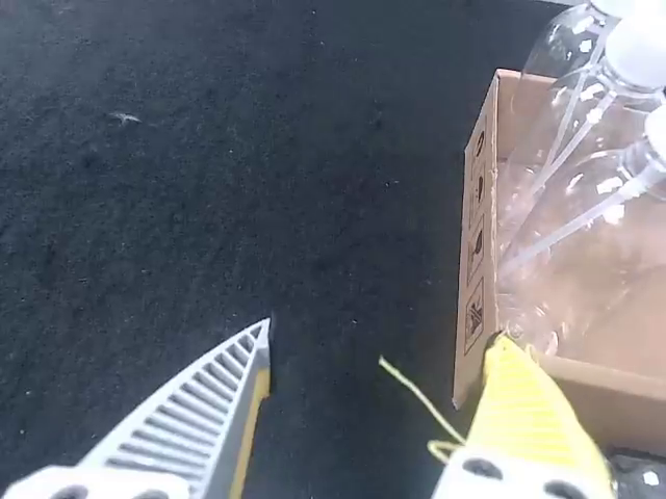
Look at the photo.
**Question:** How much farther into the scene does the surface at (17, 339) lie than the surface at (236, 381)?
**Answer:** It's 85 millimeters deeper.

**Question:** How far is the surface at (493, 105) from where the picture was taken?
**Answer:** Roughly 226 millimeters.

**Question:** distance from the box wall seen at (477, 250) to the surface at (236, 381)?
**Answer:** Best guess: 114 millimeters.

